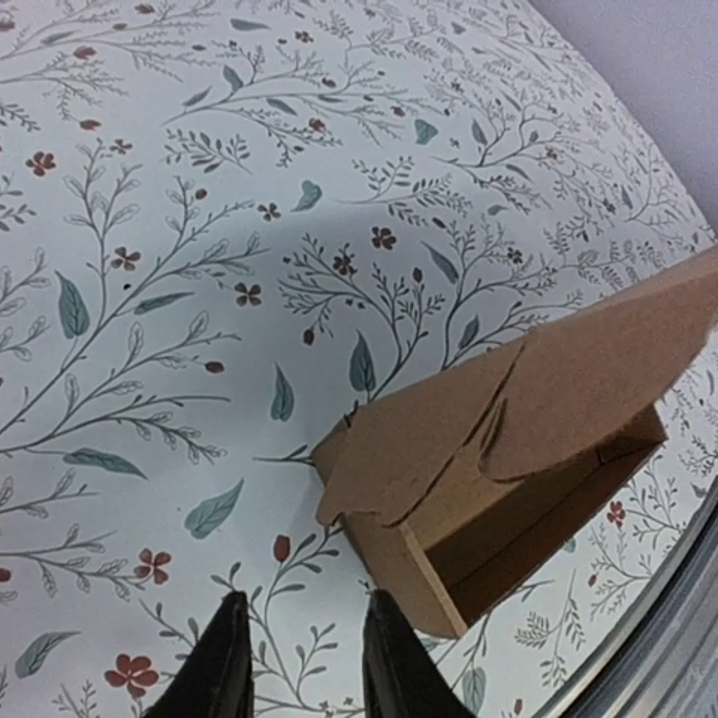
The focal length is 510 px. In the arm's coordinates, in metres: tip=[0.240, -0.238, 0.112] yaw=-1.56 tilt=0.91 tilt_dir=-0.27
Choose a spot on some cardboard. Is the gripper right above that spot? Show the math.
Cardboard: at (459, 479)
Going straight down, the gripper lands at: (216, 589)
Offset right in the image ≈ 0.118 m
Offset up in the image ≈ 0.052 m
Image right, in the arm's axes = (cos(yaw), sin(yaw)) = (cos(-1.56), sin(-1.56)) = (0.011, -1.000)
Image up, in the arm's axes = (-sin(yaw), cos(yaw)) = (1.000, 0.011)
Move = offset right · image right + offset up · image up = 0.118 · (0.011, -1.000) + 0.052 · (1.000, 0.011) = (0.053, -0.117) m
New position = tip + move = (0.240, -0.238) + (0.053, -0.117) = (0.293, -0.355) m
Distance to move = √(0.053² + (-0.117)²) = 0.128 m
Lined up (within 0.02 m)? 0.128 ≥ 0.02, so no
